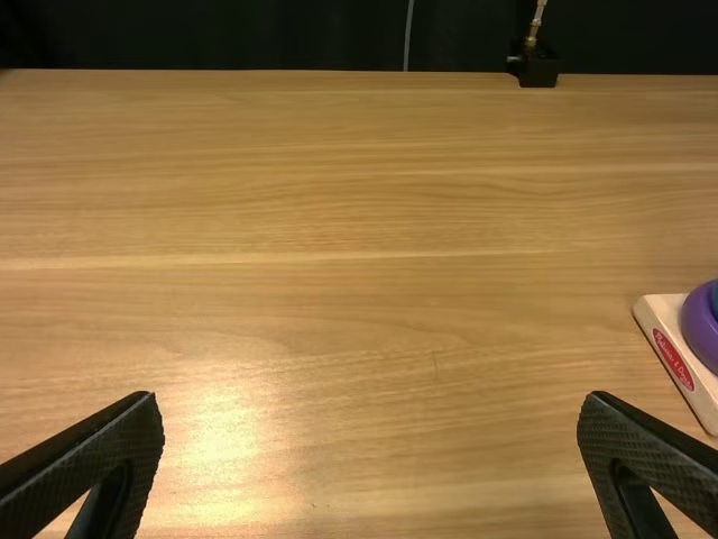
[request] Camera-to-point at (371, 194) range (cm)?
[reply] 36.5 cm
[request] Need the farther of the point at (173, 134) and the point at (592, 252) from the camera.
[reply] the point at (173, 134)
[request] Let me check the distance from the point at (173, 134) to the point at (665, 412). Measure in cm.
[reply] 44.9 cm
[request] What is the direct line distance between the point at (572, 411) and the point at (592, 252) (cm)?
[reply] 14.1 cm
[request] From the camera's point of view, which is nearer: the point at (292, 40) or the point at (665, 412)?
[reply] the point at (665, 412)
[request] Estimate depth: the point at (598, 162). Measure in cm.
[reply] 41.7 cm
